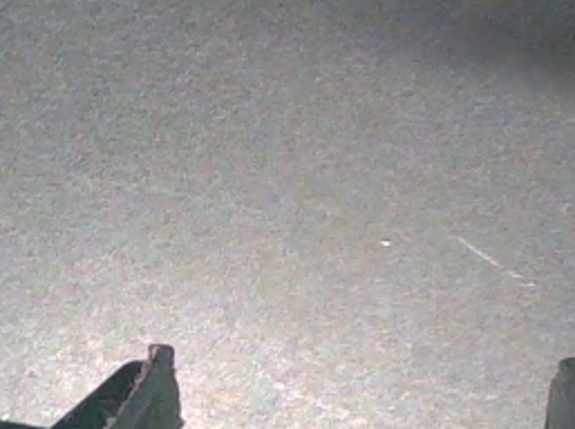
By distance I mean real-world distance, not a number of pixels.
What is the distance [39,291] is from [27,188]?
0.020m

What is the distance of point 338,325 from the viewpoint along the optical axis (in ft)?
0.515

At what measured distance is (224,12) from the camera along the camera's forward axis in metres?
0.147

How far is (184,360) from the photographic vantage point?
0.166m

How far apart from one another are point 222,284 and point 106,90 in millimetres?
40

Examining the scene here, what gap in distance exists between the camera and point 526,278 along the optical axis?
0.482 feet

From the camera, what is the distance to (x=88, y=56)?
155 millimetres

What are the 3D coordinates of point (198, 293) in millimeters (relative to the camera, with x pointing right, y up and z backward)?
(-16, -14, -162)

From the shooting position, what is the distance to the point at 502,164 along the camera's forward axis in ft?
0.469

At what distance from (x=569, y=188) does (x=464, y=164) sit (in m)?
0.017

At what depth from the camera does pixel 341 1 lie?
142 mm

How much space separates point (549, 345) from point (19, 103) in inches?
4.04

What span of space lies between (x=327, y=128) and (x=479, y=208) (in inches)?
1.13

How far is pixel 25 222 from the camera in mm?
167

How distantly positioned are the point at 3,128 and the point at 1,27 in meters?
0.018

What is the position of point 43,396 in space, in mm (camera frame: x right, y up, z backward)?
(-46, -34, -175)

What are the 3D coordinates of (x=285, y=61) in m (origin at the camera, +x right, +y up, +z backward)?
(0.000, 0.026, -0.147)

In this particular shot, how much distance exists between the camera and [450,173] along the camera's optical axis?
0.145 meters
